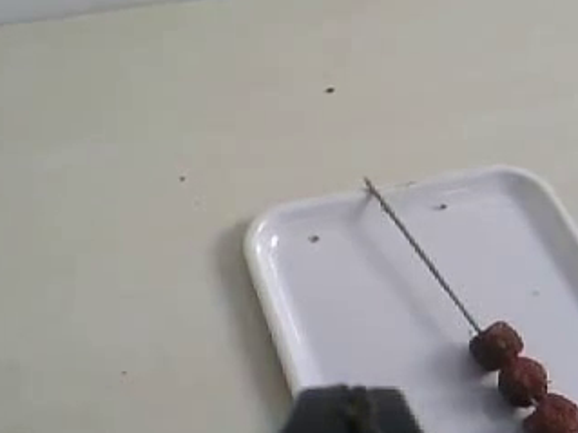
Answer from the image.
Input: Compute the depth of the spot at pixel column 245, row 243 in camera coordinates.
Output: 0.49 m
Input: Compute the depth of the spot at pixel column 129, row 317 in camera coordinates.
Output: 0.46 m
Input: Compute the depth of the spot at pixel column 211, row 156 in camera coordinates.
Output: 0.54 m
